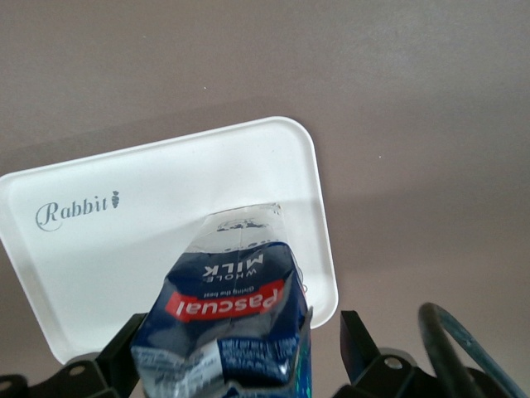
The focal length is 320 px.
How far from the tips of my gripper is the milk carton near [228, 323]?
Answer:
0.047 metres, roughly.
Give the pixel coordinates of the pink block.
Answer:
I can't answer that: there isn't a pink block in the photo.
